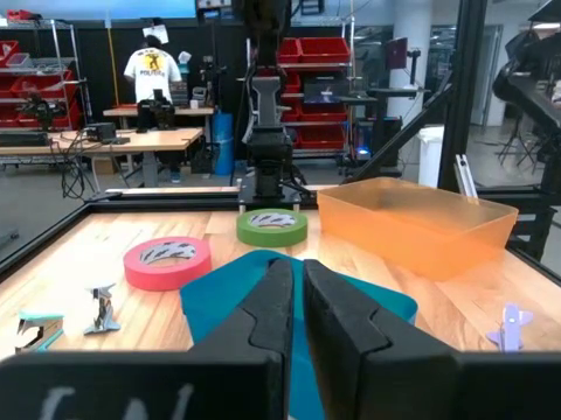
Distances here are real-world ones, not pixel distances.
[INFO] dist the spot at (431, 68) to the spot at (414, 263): 12.2 ft
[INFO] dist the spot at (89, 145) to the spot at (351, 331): 7.2 ft
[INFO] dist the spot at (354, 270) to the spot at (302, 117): 12.8 ft
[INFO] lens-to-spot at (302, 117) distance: 14.0 ft
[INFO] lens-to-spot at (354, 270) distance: 1.7 ft
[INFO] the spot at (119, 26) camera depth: 13.5 ft
